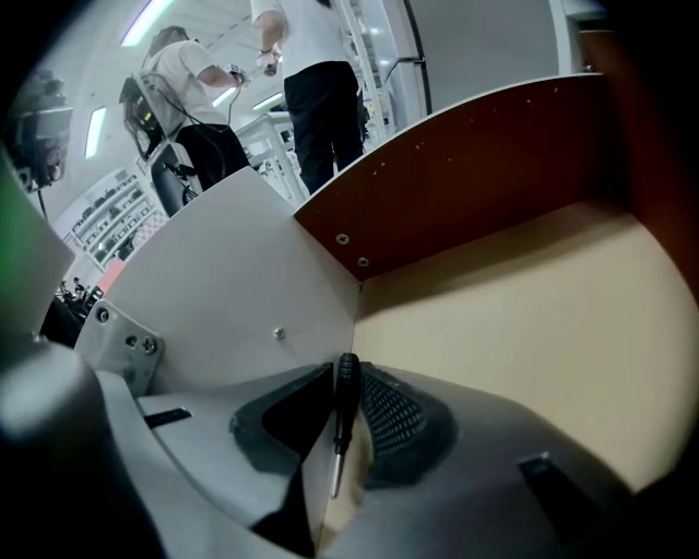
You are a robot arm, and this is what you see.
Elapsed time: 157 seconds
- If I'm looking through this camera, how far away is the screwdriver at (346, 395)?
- Roughly 10.1 centimetres.
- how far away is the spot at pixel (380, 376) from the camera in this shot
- Roughly 8.7 centimetres.
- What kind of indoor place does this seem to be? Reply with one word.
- Workshop
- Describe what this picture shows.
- A gripper's two dark-padded jaws are around a small black-handled screwdriver over a box-like space with grey and reddish-brown sides, while two people stand in a bright room behind.
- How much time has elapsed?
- 157 seconds
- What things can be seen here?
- A screwdriver, gripper jaws, panels with screws, two people, shelves and ceiling lights.
